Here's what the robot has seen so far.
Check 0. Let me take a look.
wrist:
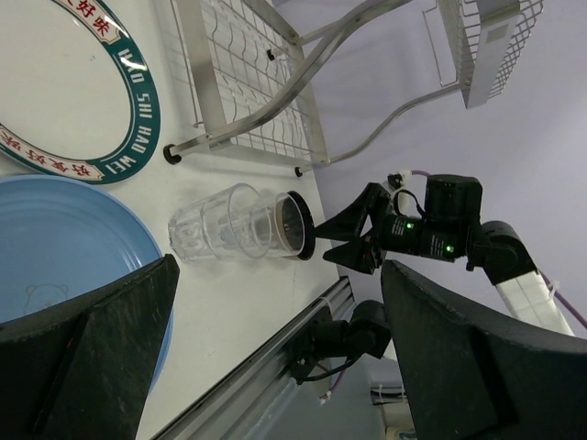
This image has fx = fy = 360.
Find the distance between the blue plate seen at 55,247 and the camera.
10.9 inches
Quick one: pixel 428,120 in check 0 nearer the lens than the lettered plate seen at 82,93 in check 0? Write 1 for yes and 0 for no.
0
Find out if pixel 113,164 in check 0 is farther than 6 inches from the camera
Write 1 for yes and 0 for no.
1
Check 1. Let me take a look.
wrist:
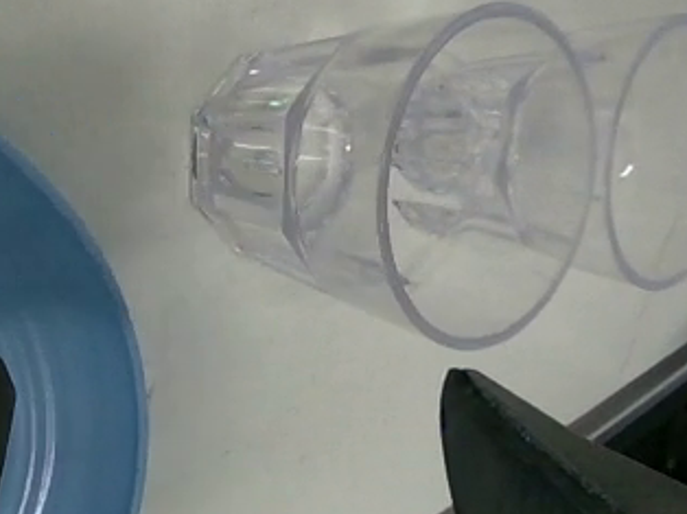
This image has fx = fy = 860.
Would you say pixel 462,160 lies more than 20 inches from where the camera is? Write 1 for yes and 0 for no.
0
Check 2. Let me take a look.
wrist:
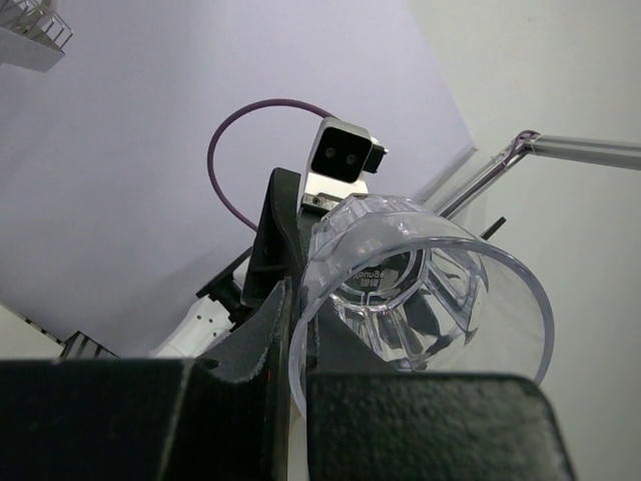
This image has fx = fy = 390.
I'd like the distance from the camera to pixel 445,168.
34.6 inches
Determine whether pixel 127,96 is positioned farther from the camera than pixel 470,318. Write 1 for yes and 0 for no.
1
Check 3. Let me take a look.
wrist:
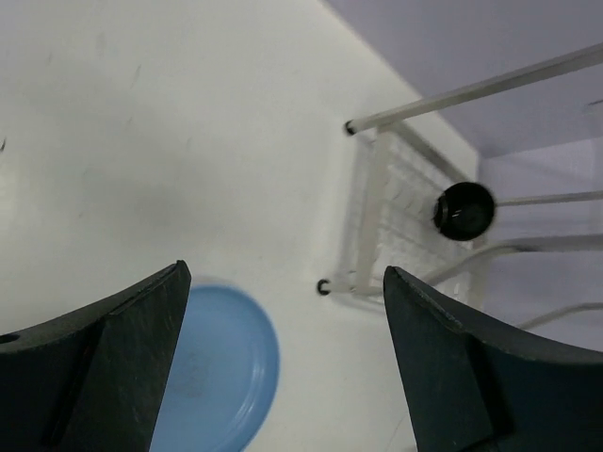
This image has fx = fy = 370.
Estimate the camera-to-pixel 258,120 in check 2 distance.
27.7 inches
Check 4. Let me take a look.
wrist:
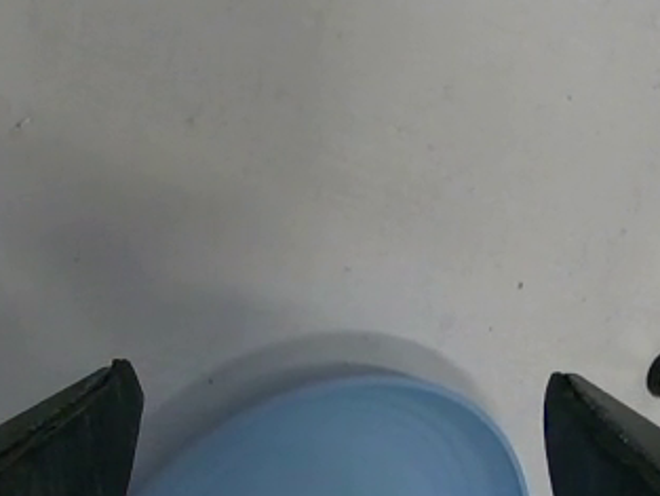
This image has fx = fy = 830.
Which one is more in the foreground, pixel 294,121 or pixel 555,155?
pixel 294,121
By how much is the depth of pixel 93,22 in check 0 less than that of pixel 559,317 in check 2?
31.1 inches
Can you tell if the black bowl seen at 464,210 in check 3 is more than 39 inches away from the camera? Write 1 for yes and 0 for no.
0
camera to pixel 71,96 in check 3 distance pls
13.3 inches
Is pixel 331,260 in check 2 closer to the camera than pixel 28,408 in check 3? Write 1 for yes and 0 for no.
0
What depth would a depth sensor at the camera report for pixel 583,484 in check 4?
4.7 inches
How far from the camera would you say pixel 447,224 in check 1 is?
10.2 inches
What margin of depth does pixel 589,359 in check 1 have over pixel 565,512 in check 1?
13.6 inches
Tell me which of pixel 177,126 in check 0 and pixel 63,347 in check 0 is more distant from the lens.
pixel 177,126 in check 0
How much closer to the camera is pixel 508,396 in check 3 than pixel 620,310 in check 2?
45.2 inches
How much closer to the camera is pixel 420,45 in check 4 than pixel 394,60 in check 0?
20.1 inches
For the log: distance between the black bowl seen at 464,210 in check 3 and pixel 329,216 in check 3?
11.4 inches
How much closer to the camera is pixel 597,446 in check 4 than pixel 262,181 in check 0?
19.9 inches
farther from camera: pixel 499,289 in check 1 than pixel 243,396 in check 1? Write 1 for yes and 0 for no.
0
